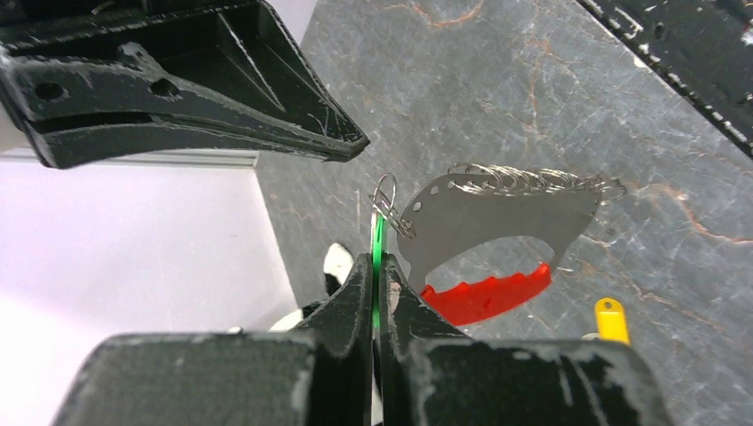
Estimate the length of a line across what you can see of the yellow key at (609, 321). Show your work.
Real size ≈ 2.2 cm
Edge pixels: (598, 324), (625, 319)
Size in pixels = sqrt((625 - 598)^2 + (324 - 319)^2) = 27 px
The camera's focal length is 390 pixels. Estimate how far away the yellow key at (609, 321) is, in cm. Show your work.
Depth = focal length * real size / size in pixels = 390 * 2.2 / 27 = 31.8 cm
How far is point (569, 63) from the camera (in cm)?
34.1
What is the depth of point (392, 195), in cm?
54.3
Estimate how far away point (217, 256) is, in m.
0.824
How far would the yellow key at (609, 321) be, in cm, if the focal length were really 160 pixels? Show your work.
Depth = focal length * real size / size in pixels = 160 * 2.2 / 27 = 13.0 cm
